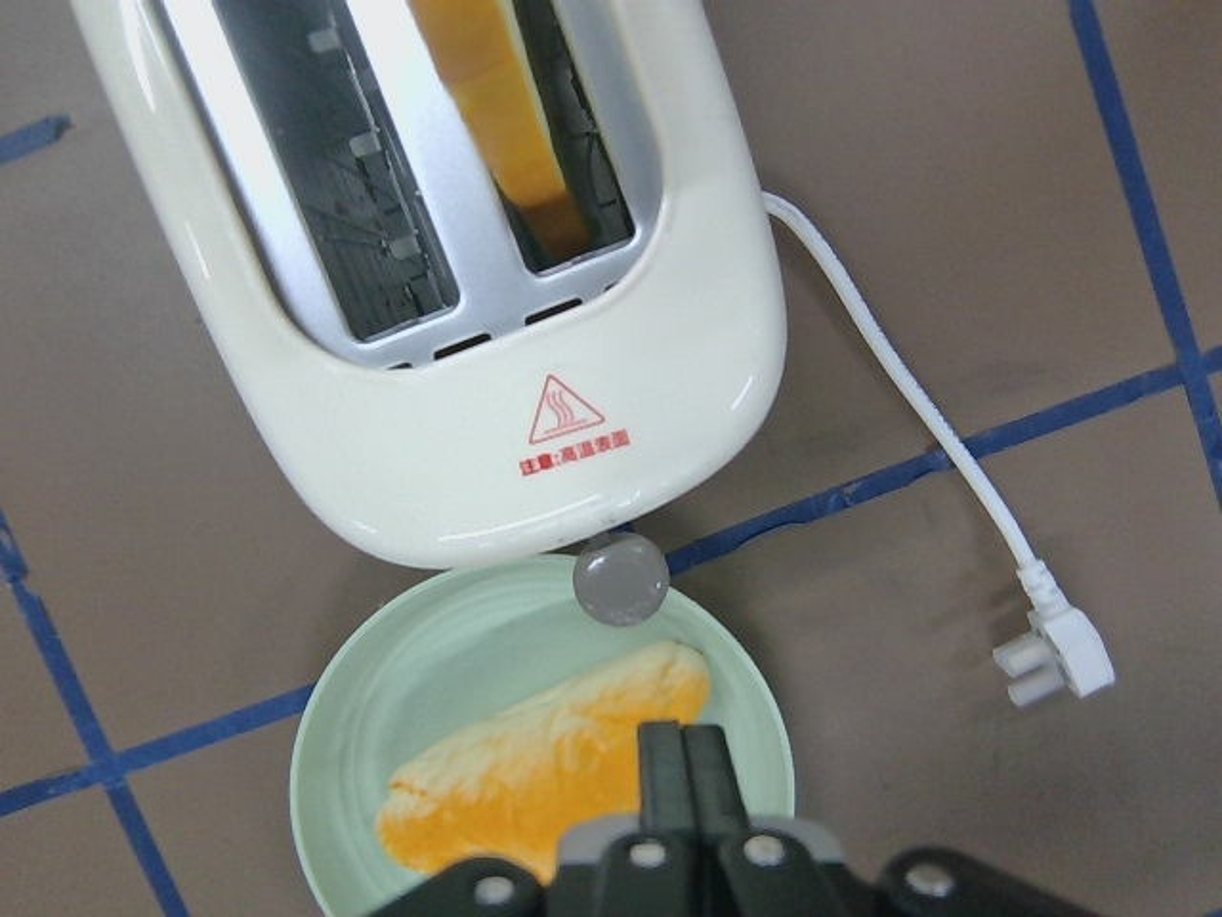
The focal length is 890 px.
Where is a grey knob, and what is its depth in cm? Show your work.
Pixel: (621, 577)
Endpoints: (573, 579), (667, 579)
Apparent size = 667 − 573 = 94 px
True size ≈ 2.3 cm
Depth = focal length × true size ÷ apparent size = 890 × 2.3 ÷ 94 = 21.8 cm
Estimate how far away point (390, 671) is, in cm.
35.7
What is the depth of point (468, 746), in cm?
33.6
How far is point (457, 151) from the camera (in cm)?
19.1
